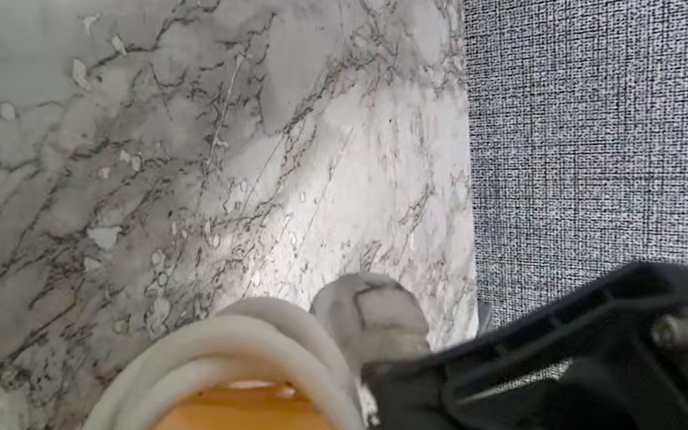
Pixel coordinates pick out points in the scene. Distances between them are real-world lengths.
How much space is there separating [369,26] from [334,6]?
55 mm

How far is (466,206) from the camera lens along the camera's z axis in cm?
61.6

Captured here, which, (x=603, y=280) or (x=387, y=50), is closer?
(x=603, y=280)

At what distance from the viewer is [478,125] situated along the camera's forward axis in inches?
27.38

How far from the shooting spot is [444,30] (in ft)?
1.642

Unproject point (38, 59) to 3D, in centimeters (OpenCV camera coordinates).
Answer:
(-7.7, -3.7, 11.9)

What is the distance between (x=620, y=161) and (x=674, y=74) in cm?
9.5

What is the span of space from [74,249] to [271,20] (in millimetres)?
132

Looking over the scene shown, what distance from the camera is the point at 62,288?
13.1 centimetres

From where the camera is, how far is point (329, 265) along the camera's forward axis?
0.962 feet

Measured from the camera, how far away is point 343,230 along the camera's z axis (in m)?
0.308

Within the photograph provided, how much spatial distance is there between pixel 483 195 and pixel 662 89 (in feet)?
0.672

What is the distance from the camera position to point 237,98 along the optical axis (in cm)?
20.3

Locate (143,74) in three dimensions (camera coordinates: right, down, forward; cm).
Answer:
(-6.2, -4.1, 15.4)

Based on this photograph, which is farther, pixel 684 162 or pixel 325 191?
pixel 684 162

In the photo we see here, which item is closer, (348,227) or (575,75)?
(348,227)

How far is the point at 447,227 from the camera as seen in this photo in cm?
53.8

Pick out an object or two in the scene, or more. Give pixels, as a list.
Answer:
- strip [233,339]
